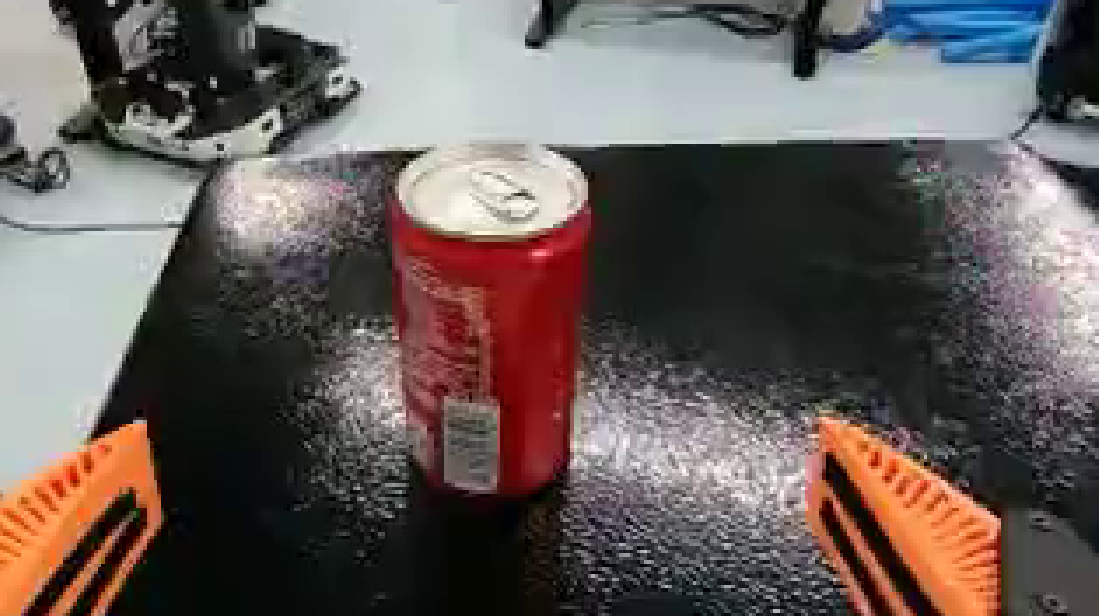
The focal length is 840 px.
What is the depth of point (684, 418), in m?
0.303
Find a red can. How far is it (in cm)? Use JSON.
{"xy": [491, 218], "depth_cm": 22.7}
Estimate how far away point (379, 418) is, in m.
0.300
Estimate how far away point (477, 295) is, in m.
0.229
